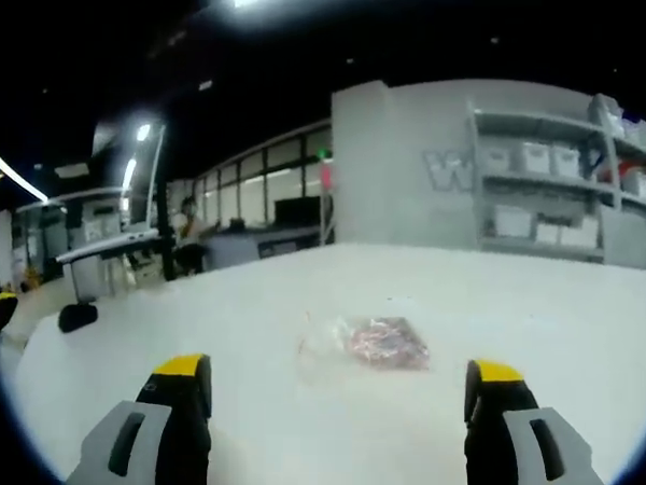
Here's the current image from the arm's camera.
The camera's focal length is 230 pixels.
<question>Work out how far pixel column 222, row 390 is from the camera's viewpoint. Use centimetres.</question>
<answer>15.3 cm</answer>
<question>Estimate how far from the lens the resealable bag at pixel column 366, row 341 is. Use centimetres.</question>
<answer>23.3 cm</answer>
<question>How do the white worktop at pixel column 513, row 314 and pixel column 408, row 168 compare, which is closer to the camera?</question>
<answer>The white worktop at pixel column 513, row 314</answer>
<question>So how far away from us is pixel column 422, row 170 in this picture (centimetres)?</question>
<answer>229.3 cm</answer>
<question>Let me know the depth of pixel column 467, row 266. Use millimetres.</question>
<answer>551 mm</answer>
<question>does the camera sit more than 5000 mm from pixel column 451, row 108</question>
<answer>No</answer>
